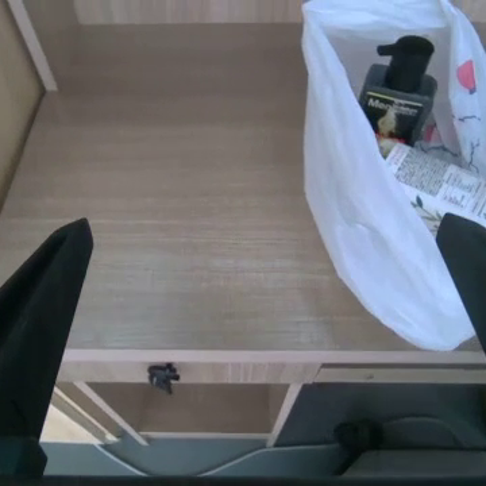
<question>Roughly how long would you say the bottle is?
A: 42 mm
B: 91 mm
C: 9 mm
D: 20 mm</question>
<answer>B: 91 mm</answer>
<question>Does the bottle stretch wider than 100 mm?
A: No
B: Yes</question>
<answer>A: No</answer>
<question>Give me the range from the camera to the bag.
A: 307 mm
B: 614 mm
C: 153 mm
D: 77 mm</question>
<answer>A: 307 mm</answer>
